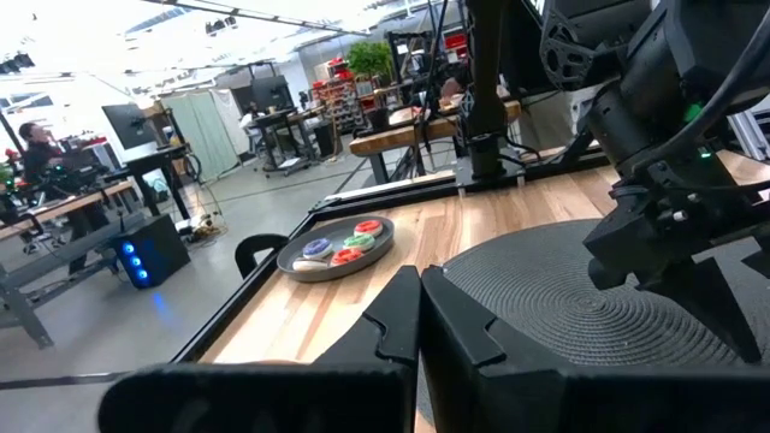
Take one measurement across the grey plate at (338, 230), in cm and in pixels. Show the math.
Real size ≈ 18.9 cm
Opposite edges: (280, 268), (392, 231)
Size in the image = sqrt((392 - 280)^2 + (268 - 231)^2) = 118 px
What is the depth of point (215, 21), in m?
4.876
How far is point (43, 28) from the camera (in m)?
4.191
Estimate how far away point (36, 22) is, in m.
4.163
